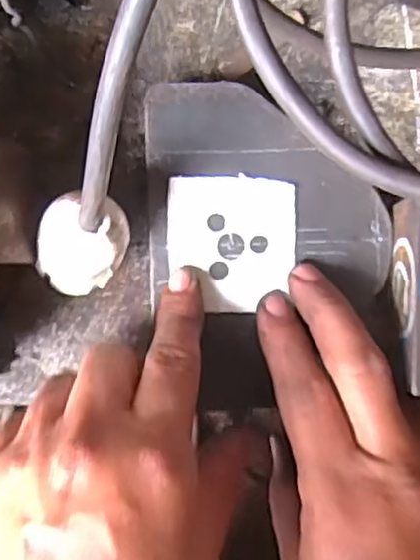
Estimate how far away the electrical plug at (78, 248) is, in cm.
28.0
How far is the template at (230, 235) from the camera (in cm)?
31.0
